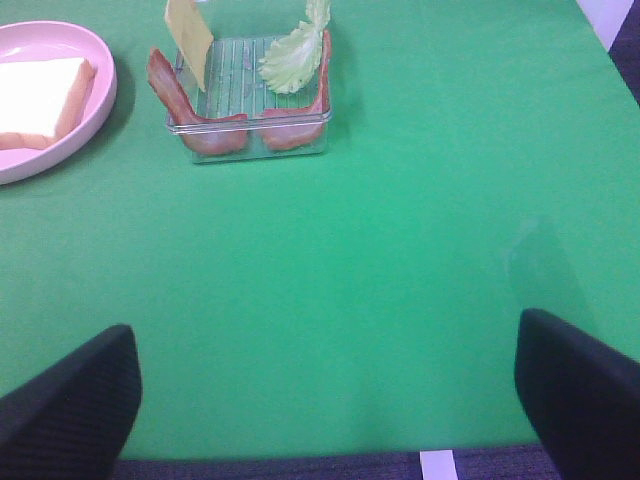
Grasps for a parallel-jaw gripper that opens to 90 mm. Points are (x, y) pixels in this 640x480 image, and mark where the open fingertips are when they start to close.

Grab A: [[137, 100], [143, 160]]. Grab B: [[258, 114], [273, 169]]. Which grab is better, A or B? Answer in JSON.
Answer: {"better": "B", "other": "misses"}

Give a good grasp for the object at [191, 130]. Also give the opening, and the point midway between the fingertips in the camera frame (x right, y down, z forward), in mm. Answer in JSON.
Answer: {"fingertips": [[138, 90], [213, 85]], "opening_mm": 61, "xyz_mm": [-118, -109, 410]}

